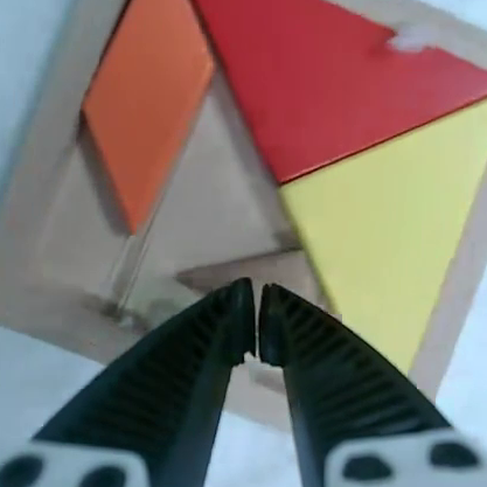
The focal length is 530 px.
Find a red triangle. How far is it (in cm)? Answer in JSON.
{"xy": [320, 87], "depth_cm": 13.1}
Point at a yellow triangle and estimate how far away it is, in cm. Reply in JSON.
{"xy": [380, 215], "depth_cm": 13.4}
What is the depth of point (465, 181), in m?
0.136
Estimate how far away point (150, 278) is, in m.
0.135
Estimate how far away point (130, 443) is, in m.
0.079
